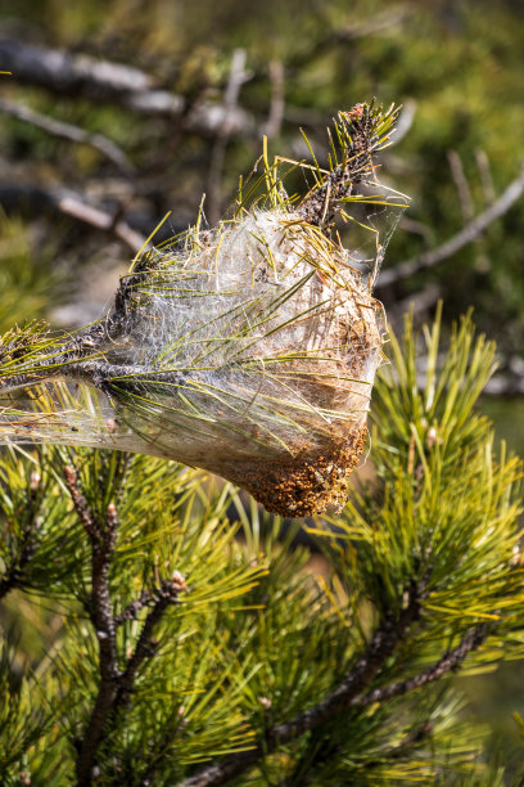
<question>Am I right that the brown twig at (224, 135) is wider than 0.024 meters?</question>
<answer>No</answer>
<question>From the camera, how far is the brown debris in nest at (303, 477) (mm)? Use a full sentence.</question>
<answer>The estimated depth of the brown debris in nest at (303, 477) from the camera is 637 millimeters.</answer>
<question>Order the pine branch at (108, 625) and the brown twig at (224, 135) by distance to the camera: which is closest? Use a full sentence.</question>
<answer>Of the pine branch at (108, 625) and the brown twig at (224, 135), the lower depth value goes to the pine branch.</answer>
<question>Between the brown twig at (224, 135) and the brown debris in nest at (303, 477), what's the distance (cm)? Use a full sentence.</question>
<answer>The distance separating the brown twig at (224, 135) and the brown debris in nest at (303, 477) is roughly 76.4 centimeters.</answer>
